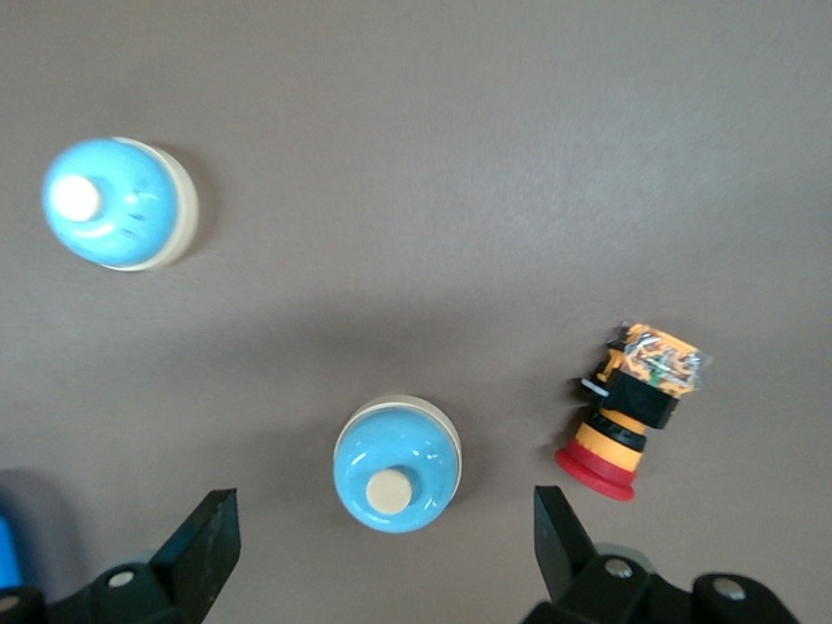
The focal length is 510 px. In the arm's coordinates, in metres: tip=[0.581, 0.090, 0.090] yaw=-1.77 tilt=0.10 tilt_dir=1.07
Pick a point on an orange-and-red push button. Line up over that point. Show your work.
Orange-and-red push button: at (631, 406)
Going straight down, the gripper lands at: (406, 438)
Offset right in the picture ≈ 0.097 m
Offset up in the picture ≈ 0.014 m
Picture right, in the arm's axes = (cos(yaw), sin(yaw)) = (cos(-1.77), sin(-1.77)) = (-0.198, -0.980)
Picture up, in the arm's axes = (-sin(yaw), cos(yaw)) = (0.980, -0.198)
Move = offset right · picture right + offset up · picture up = 0.097 · (-0.198, -0.980) + 0.014 · (0.980, -0.198) = (-0.005, -0.098) m
New position = tip + move = (0.581, 0.090) + (-0.005, -0.098) = (0.576, -0.008) m
Length of the move = √((-0.005)² + (-0.098)²) = 0.098 m
Lined up to begin with (within 0.02 m)? 0.098 ≥ 0.02, so no
